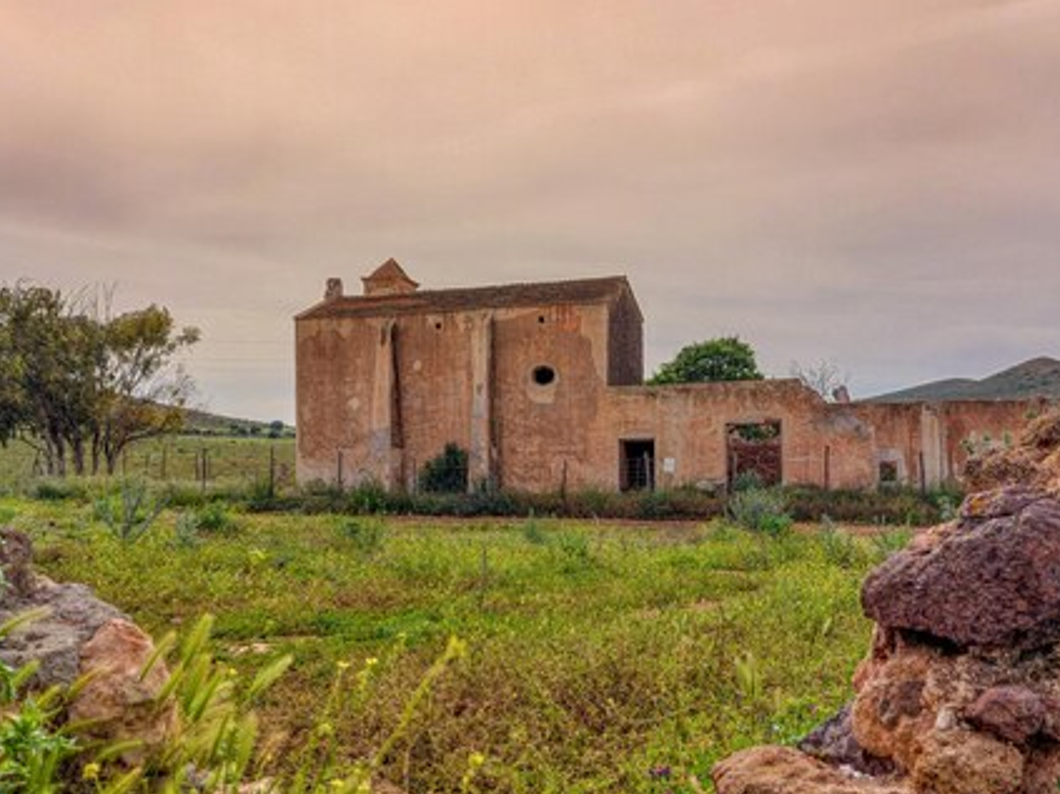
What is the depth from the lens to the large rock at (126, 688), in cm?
241.2
